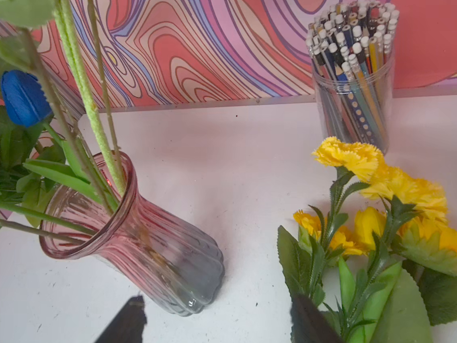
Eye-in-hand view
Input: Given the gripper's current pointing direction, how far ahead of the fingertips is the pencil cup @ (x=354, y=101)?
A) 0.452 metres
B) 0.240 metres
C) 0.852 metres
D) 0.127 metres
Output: B) 0.240 metres
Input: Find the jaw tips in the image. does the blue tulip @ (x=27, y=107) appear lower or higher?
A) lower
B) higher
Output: B) higher
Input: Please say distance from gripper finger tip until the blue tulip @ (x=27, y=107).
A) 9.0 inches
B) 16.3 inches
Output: A) 9.0 inches
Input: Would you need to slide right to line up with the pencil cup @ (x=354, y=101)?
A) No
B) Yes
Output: B) Yes
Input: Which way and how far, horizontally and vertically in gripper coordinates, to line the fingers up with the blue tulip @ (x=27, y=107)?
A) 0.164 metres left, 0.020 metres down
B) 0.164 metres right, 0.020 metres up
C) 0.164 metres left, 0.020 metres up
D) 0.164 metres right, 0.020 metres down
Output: C) 0.164 metres left, 0.020 metres up
